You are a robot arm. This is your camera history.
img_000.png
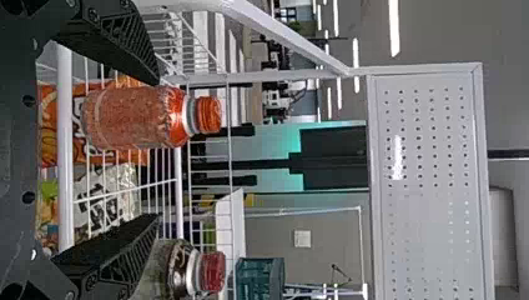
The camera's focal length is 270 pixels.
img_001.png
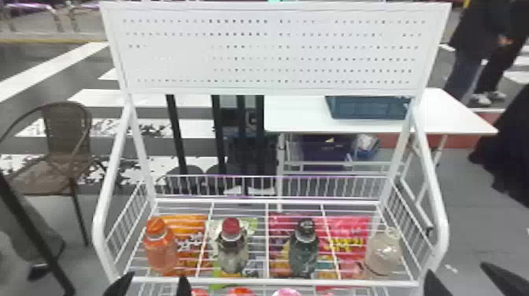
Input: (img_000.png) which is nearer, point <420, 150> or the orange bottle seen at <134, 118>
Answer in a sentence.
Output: Of point <420, 150> and the orange bottle seen at <134, 118>, the shallower in depth is the orange bottle seen at <134, 118>.
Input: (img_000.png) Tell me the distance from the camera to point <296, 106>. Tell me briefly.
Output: Point <296, 106> lies at roughly 25.7 ft from the camera.
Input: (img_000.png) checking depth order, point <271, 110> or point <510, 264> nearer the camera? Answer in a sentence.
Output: Of point <271, 110> and point <510, 264>, the camera is closer to point <510, 264>.
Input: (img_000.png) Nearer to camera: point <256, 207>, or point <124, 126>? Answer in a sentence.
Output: Weighing point <256, 207> against point <124, 126> for camera distance, the nearer is point <124, 126>.
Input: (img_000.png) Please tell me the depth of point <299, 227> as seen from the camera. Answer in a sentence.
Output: Judging by eye, point <299, 227> is 6.8 ft from the camera.
